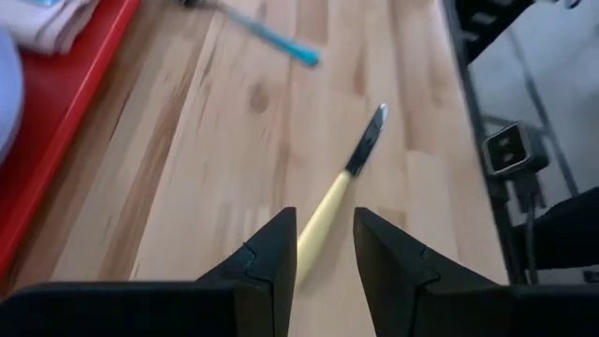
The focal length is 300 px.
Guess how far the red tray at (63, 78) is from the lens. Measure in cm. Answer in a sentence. In this image, the depth of the red tray is roughly 24.6 cm.
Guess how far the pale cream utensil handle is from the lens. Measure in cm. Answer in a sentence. In this image, the depth of the pale cream utensil handle is roughly 23.2 cm.
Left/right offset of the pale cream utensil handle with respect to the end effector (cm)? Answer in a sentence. The arm's lateral step to align the jaws with the pale cream utensil handle is 0.2 cm left.
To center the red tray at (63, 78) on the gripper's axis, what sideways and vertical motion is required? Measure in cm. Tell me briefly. Go 20.6 cm left and 4.3 cm up.
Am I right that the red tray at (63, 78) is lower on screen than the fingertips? No.
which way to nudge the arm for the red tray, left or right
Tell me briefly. The red tray lies to the gripper's left.
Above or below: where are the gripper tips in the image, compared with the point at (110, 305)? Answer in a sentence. The gripper tips appear above the point at (110, 305) in the image.
